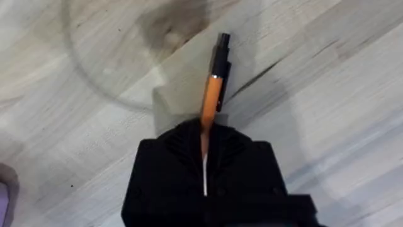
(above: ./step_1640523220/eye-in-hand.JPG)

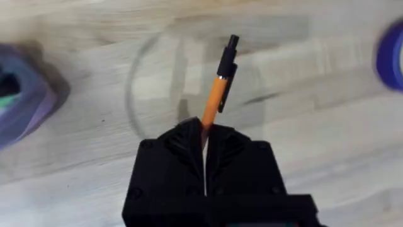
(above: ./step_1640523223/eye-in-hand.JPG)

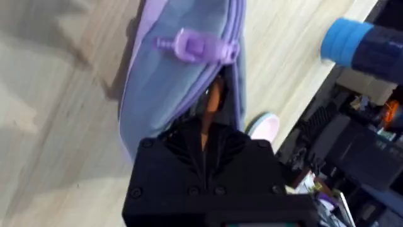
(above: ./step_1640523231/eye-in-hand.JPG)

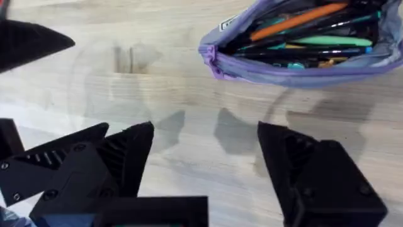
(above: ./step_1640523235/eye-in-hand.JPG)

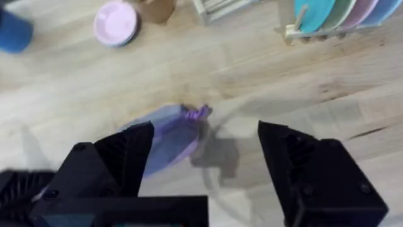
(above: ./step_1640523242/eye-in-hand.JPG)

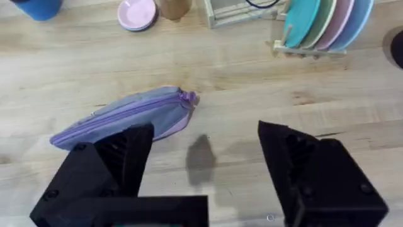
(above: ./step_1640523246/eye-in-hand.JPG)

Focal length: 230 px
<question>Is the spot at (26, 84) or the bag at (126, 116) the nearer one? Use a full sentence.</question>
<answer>Looking at the spot at (26, 84) and the bag at (126, 116), what sits nearer the lens is the bag at (126, 116).</answer>
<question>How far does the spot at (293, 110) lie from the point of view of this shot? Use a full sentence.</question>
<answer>The depth at the spot at (293, 110) is 411 mm.</answer>
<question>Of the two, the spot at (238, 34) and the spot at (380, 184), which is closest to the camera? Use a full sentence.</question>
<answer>Comparing the spot at (238, 34) with the spot at (380, 184), the nearer to the camera is the spot at (380, 184).</answer>
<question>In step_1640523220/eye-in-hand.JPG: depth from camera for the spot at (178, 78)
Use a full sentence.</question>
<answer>The z-distance from the camera to the spot at (178, 78) is 188 mm.</answer>
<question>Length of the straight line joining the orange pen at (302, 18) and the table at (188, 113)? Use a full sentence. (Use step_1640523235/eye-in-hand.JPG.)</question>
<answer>The segment joining the orange pen at (302, 18) and the table at (188, 113) has a length of 206 mm.</answer>
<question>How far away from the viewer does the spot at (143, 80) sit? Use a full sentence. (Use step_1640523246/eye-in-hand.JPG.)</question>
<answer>The spot at (143, 80) lies at roughly 445 mm from the camera.</answer>
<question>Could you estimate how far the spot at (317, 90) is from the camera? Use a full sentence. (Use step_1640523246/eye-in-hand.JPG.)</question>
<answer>By my estimate, the spot at (317, 90) is 417 mm from the camera.</answer>
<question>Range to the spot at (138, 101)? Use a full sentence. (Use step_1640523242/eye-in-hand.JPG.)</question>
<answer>The distance between the lens and the spot at (138, 101) is 384 mm.</answer>
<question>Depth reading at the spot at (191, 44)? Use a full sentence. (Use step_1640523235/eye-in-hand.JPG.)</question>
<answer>The estimated depth of the spot at (191, 44) from the camera is 361 mm.</answer>
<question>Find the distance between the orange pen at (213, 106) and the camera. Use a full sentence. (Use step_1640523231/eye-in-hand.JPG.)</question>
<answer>The orange pen at (213, 106) lies at roughly 190 mm from the camera.</answer>
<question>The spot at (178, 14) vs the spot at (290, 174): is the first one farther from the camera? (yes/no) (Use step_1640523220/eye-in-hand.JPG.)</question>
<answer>no</answer>
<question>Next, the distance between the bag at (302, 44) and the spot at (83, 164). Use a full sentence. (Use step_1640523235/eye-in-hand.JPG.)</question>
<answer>The distance from the bag at (302, 44) to the spot at (83, 164) is 254 mm.</answer>
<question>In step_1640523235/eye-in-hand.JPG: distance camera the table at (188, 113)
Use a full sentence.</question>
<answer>The table at (188, 113) sits 369 mm from the camera.</answer>
